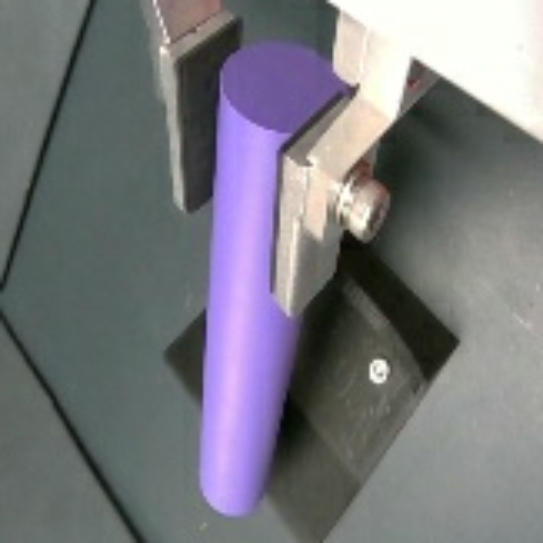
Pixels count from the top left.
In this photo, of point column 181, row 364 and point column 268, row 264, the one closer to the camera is point column 268, row 264.
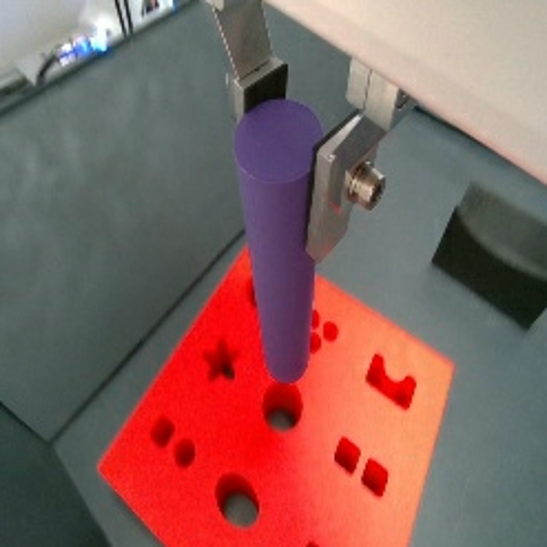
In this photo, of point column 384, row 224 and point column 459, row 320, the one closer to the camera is point column 459, row 320.
